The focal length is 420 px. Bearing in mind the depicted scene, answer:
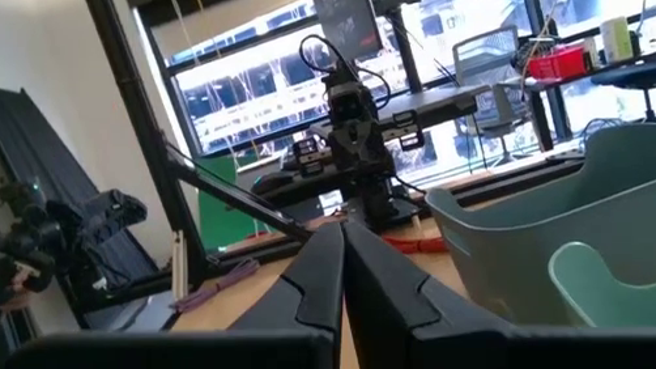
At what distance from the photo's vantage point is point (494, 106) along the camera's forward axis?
2886 mm

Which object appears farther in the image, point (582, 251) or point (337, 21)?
point (337, 21)

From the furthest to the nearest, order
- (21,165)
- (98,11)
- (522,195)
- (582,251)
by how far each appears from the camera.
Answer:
(21,165) → (98,11) → (522,195) → (582,251)

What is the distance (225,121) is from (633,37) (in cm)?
282.3

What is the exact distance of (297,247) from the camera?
79.1 cm

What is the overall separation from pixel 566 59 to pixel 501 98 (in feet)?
2.180

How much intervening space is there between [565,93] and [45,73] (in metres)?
3.683

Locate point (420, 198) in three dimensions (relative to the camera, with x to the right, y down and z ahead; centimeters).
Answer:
(17.1, 2.4, 80.2)

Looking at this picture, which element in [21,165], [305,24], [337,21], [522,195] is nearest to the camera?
[522,195]

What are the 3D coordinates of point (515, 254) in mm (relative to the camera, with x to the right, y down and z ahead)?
(153, 57, 356)

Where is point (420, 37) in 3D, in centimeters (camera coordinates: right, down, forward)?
(77.0, -123.7, 353.4)

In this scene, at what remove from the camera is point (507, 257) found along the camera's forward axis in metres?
0.361

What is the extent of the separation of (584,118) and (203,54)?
3.025 meters

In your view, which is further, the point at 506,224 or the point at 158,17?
the point at 158,17

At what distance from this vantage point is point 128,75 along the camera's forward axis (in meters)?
0.704

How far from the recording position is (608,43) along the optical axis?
7.268 ft

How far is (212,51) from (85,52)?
0.994 meters

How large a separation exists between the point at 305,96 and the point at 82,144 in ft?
5.688

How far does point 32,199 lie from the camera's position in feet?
2.073

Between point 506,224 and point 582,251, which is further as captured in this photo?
point 506,224

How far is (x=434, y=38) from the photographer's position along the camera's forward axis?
11.566ft

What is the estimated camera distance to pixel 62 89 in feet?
9.313

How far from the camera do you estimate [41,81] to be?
8.682 feet
